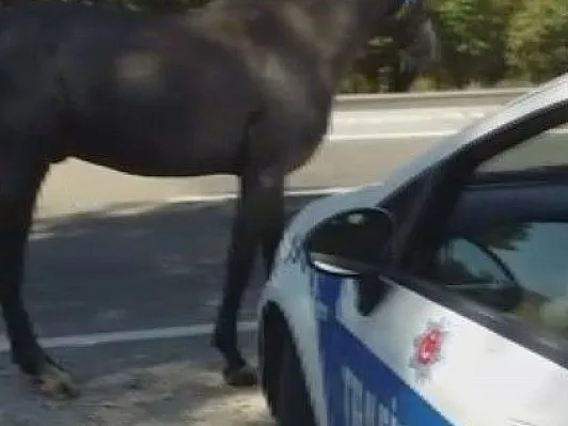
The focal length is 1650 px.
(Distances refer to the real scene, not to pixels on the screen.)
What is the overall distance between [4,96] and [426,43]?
79.1 inches

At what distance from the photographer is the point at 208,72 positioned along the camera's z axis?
6.99m

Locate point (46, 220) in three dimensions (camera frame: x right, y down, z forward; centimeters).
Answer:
(-184, 6, 1274)

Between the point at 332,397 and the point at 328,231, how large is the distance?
472 mm

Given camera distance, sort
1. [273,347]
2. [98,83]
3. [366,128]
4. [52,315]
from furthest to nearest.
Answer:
[366,128]
[52,315]
[98,83]
[273,347]

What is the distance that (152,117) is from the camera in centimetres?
700

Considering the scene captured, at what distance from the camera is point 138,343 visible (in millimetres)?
8081

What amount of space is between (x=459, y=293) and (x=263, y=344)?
1.62m

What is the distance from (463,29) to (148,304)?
14.6 metres

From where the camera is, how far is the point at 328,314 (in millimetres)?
4579

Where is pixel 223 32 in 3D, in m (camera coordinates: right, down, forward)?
(-0.26, -0.78, 7.12)

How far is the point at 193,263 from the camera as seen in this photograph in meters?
10.4

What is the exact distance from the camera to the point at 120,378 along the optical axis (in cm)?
737

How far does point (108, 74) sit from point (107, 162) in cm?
45

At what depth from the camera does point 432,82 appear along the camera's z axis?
23486 millimetres

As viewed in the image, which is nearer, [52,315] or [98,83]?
[98,83]

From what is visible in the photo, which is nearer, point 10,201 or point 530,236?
point 530,236

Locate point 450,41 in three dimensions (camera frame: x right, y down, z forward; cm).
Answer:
(230, -238, 2288)

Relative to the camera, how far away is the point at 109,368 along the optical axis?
757 cm

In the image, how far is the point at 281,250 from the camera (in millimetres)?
5551

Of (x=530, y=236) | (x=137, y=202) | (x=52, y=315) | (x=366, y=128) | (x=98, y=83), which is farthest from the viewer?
(x=366, y=128)

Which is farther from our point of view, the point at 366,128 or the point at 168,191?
the point at 366,128

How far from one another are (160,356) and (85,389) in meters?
0.65
